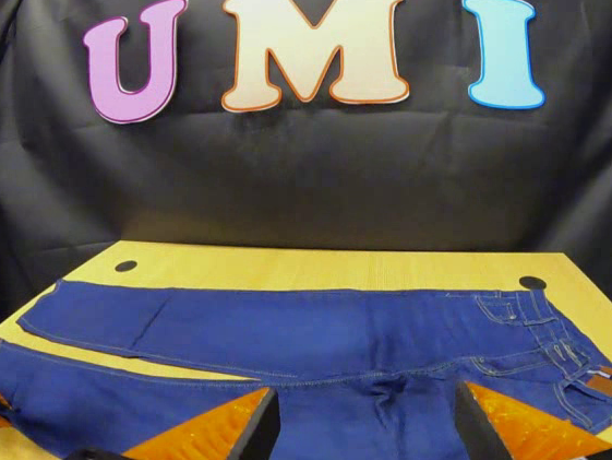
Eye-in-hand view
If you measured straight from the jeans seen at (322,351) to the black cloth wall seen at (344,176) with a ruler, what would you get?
Approximately 15.0 in.

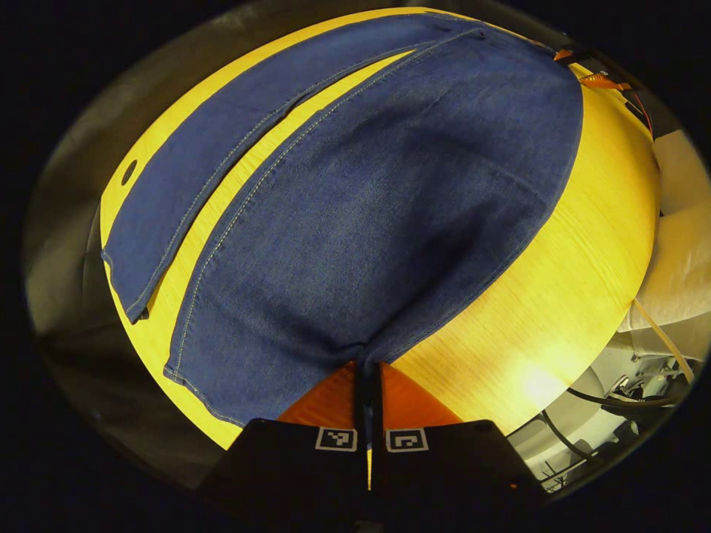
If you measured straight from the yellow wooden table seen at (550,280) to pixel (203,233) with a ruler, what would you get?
Approximately 9.4 in.

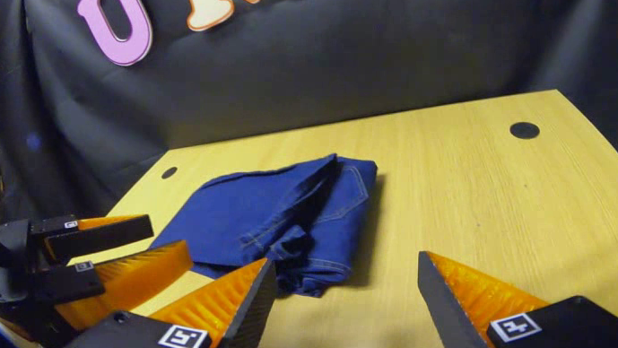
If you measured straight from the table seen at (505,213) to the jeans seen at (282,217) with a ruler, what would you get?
Approximately 10.9 in.

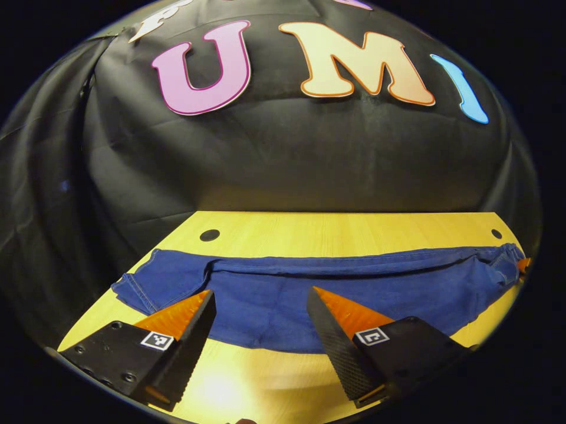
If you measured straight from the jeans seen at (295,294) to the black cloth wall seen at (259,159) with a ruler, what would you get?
Approximately 13.3 in.

